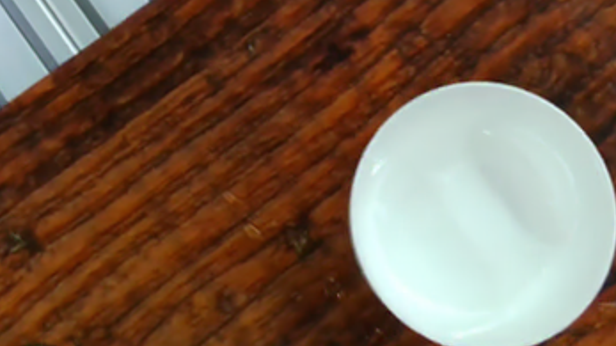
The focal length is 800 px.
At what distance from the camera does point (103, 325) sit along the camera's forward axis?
1.687 ft

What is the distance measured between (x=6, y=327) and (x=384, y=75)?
0.958 feet

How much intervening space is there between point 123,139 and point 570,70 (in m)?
0.304

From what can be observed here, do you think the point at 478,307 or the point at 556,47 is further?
the point at 556,47

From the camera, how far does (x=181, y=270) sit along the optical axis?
0.520 metres

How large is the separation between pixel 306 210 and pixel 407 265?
76 mm

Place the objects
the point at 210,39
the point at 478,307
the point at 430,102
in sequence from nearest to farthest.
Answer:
the point at 430,102, the point at 478,307, the point at 210,39

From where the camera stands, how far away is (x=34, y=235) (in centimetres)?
51.8

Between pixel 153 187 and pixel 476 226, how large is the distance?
21.1 cm

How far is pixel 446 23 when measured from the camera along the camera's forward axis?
54.3 centimetres

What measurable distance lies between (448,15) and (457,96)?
0.093m

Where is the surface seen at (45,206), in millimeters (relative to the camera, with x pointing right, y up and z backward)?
(-168, -22, -520)

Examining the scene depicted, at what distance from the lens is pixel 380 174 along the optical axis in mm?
487

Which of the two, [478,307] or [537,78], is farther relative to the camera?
[537,78]

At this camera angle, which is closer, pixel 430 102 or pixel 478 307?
pixel 430 102

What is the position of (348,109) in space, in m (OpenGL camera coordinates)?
(0.027, 0.043, -0.534)

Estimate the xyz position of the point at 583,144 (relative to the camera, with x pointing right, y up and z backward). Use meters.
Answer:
(0.162, 0.017, -0.469)

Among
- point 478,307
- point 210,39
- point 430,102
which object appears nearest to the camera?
point 430,102

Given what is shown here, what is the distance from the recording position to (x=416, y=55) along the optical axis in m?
0.540

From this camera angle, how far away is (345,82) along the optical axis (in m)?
0.536

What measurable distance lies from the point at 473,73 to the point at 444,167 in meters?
0.073

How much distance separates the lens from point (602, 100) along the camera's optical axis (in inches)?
21.33

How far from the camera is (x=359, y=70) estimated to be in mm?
537
